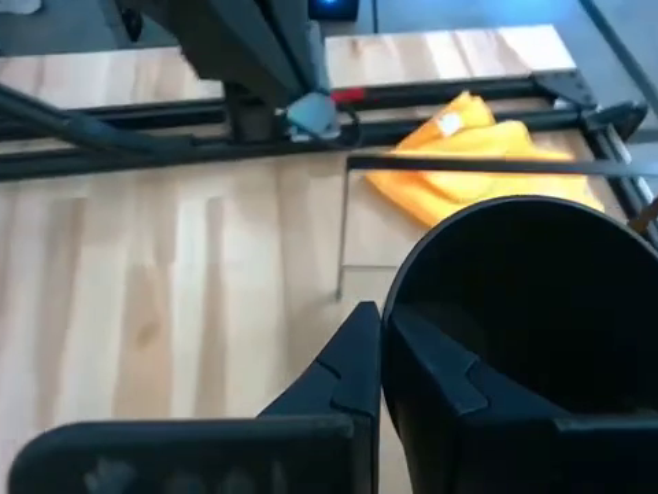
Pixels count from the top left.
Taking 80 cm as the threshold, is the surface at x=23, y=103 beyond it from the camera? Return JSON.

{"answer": false}

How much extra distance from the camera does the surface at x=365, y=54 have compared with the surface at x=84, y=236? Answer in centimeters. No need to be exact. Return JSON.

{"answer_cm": 13}

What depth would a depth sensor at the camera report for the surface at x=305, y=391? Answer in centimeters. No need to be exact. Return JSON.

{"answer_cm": 6}

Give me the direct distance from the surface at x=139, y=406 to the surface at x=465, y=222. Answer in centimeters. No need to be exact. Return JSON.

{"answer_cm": 33}

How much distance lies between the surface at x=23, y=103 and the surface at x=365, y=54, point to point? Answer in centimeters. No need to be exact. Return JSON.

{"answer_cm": 37}

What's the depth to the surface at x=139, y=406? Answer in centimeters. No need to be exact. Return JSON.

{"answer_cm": 35}

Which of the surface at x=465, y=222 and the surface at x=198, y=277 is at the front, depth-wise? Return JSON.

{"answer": "surface at x=465, y=222"}

